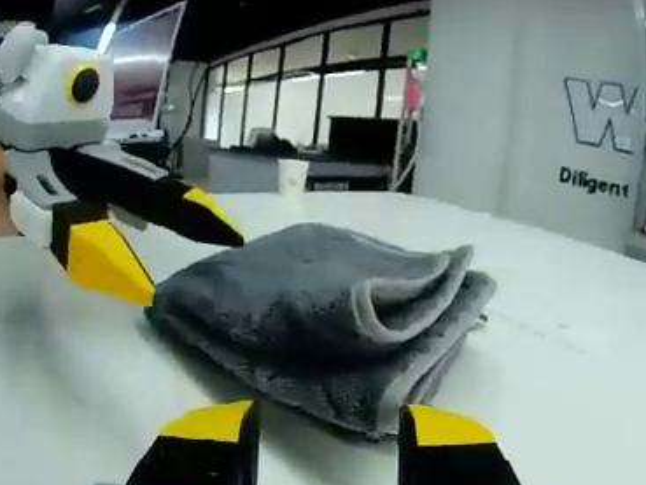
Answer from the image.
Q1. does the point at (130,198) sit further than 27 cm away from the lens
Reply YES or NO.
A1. NO.

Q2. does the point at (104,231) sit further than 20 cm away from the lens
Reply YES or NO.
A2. NO.

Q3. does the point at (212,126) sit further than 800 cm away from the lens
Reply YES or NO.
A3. NO.

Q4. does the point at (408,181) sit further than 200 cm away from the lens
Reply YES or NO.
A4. YES.

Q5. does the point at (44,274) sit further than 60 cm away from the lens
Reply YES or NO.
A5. NO.

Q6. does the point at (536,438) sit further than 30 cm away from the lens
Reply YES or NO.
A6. NO.

